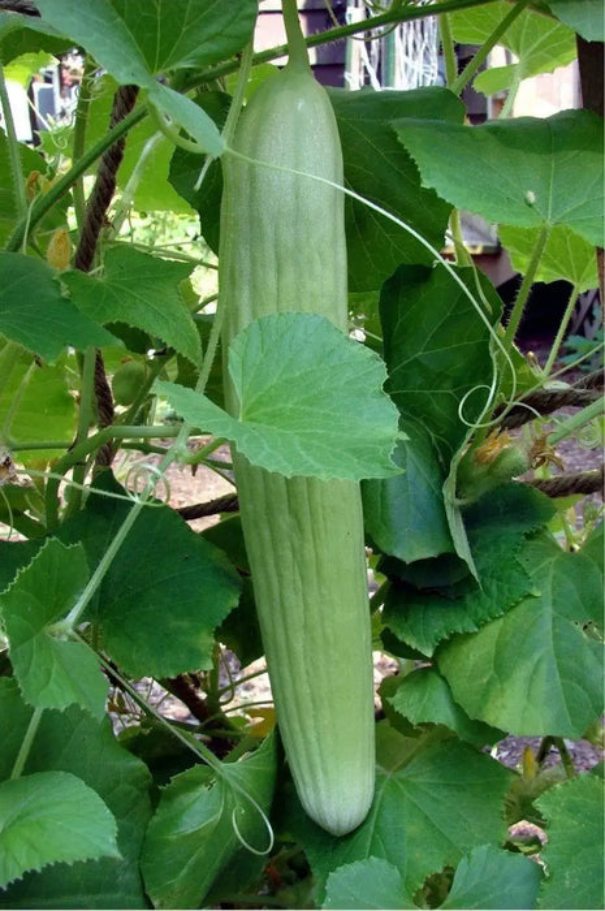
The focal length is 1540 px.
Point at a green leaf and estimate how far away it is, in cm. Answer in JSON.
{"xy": [367, 180], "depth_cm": 91.5}
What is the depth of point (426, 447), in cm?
89.3
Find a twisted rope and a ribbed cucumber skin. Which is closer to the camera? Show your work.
Twisted rope: pixel (93, 240), depth: about 91.2 cm
Ribbed cucumber skin: pixel (302, 510), depth: about 81.1 cm
Comparison: 81.1 < 91.2
Closer to the camera: ribbed cucumber skin
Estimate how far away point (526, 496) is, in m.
0.901
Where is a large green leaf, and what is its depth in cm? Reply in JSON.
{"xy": [435, 381], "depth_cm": 90.0}
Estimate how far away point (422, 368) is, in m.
0.902
